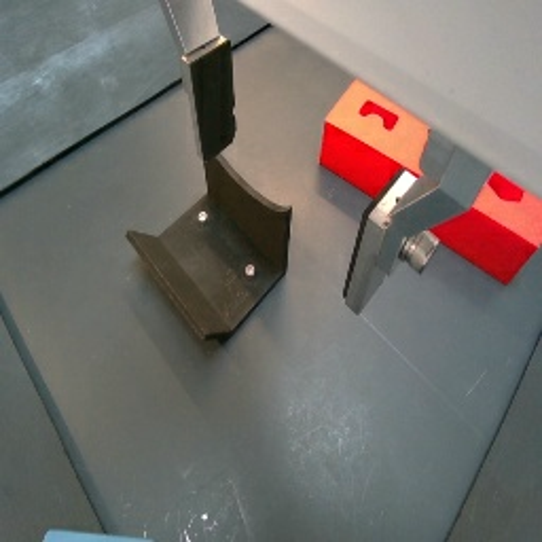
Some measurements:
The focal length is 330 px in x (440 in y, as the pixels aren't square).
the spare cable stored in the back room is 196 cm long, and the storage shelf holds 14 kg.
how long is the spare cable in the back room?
the spare cable is 196 cm long.

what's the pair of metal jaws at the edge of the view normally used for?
gripping and picking things up

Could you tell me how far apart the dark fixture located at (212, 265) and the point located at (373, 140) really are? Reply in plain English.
roughly 201 mm

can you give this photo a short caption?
robot gripper above a grey work surface

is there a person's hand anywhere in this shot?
no, there isn't

